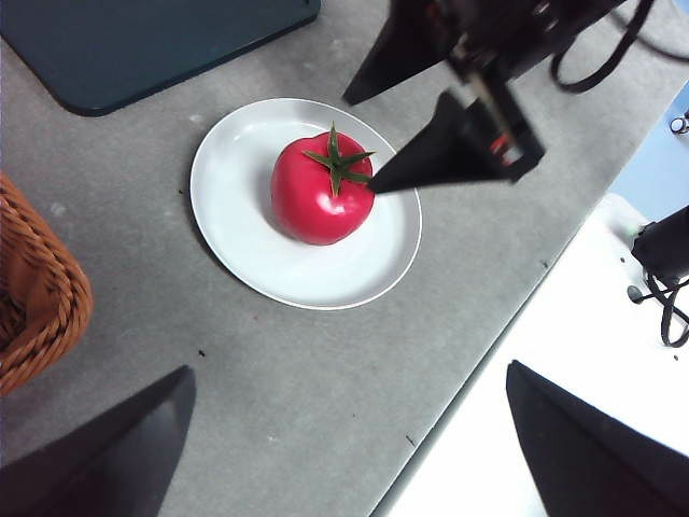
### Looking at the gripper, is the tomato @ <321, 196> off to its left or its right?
Left

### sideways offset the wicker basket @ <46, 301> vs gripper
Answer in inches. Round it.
6 in to the left

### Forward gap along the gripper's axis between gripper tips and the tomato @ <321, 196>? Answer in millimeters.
Around 229 mm

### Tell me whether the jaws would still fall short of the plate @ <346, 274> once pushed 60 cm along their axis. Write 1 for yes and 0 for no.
0

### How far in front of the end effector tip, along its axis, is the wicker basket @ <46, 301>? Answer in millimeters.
Around 129 mm

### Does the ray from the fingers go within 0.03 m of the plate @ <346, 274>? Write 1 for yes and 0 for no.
0

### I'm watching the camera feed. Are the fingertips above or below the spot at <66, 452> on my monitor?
Above

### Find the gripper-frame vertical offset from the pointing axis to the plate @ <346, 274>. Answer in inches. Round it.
3 in down

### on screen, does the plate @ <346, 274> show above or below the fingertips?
Above

